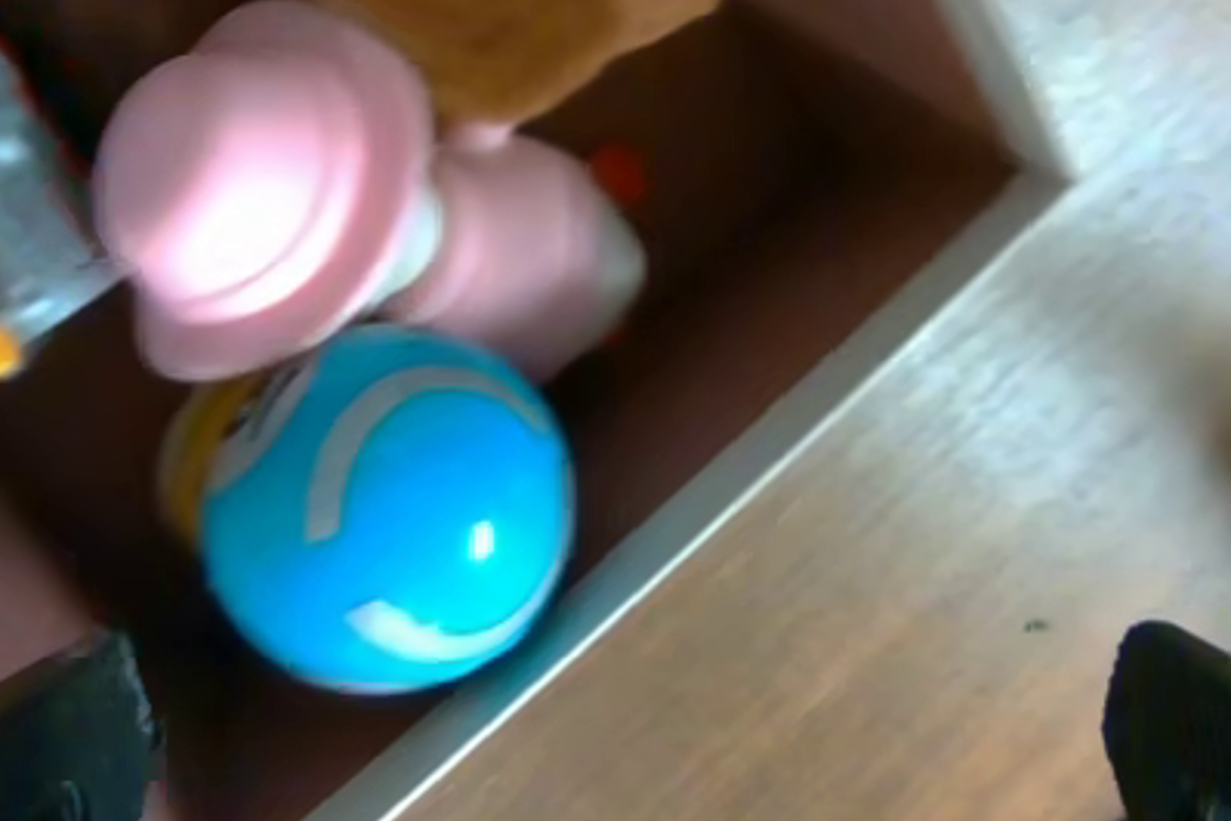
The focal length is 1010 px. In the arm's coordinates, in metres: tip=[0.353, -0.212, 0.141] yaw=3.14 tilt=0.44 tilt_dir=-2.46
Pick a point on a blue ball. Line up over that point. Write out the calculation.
Blue ball: at (393, 483)
Where the gripper would land: (496, 482)
Gap right in the picture ≈ -0.015 m
Gap up in the picture ≈ 0.002 m
Picture right, in the arm's axes = (cos(yaw), sin(yaw)) = (cos(3.14), sin(3.14)) = (-1.000, 0.002)
Picture up, in the arm's axes = (-sin(yaw), cos(yaw)) = (-0.002, -1.000)
Move = gap right × picture right + gap up × picture up = -0.015 × (-1.000, 0.002) + 0.002 × (-0.002, -1.000) = (0.015, -0.002) m
Goal = tip + move = (0.353, -0.212) + (0.015, -0.002) = (0.368, -0.214) m
Length of the move = √(0.015² + (-0.002)²) = 0.015 m
Lined up already (within 0.02 m)? 0.015 < 0.02, so yes
